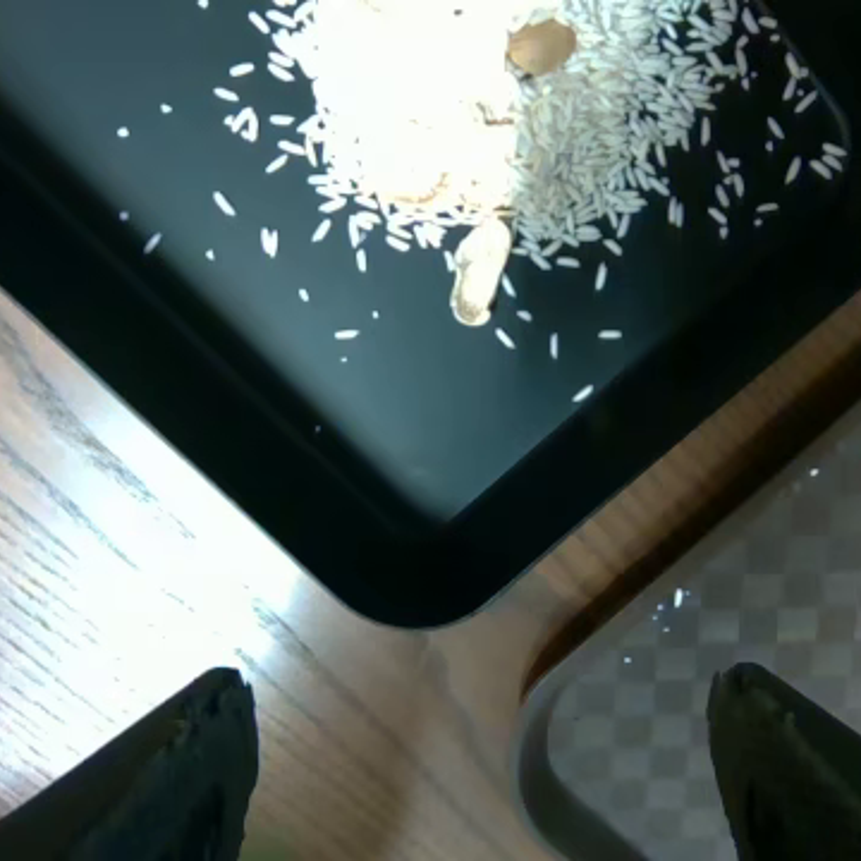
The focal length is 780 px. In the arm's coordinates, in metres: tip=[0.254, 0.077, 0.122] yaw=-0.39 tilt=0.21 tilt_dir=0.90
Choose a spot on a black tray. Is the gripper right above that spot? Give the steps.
Black tray: at (414, 462)
Spot straight below the gripper: (447, 434)
Error right in the picture ≈ -0.009 m
Error up in the picture ≈ -0.009 m
Picture right, in the arm's axes = (cos(yaw), sin(yaw)) = (cos(-0.39), sin(-0.39)) = (0.925, -0.380)
Picture up, in the arm's axes = (-sin(yaw), cos(yaw)) = (0.380, 0.925)
Move = error right * picture right + error up * picture up = -0.009 * (0.925, -0.380) + (-0.009) * (0.380, 0.925) = (-0.012, -0.005) m
Target = tip + move = (0.254, 0.077) + (-0.012, -0.005) = (0.242, 0.072) m
Length of the move = sqrt((-0.012)^2 + (-0.005)^2) = 0.013 m
Lined up (within 0.02 m)? 0.013 < 0.02, so yes
